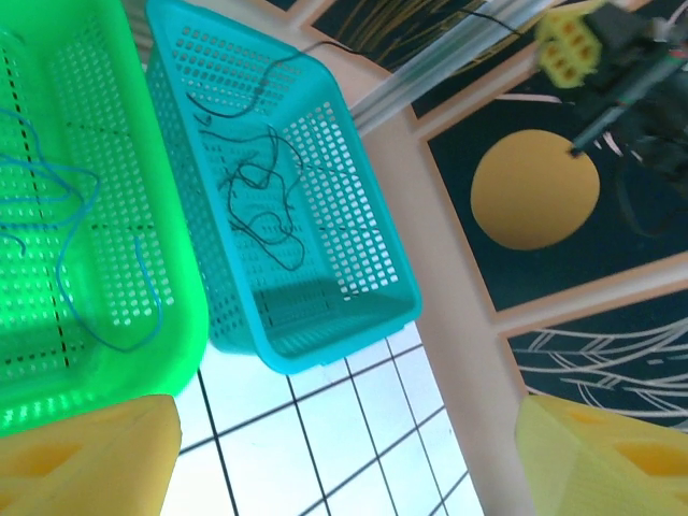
The gap from the gripper tips to the green basket at column 72, row 83 is around 15 inches.
